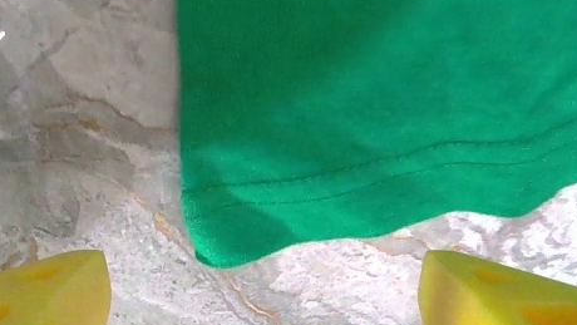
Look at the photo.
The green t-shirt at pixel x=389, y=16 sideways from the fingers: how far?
The left-right offset of the green t-shirt at pixel x=389, y=16 with respect to the end effector is 28 mm to the right.
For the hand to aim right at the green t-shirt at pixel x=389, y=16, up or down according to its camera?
Judging by the wrist camera, the tool tip reaches alignment with the green t-shirt at pixel x=389, y=16 by moving up.
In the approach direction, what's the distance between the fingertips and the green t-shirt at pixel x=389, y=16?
Depth-wise, along the approach, the green t-shirt at pixel x=389, y=16 lies in front of the fingers by 38 mm.
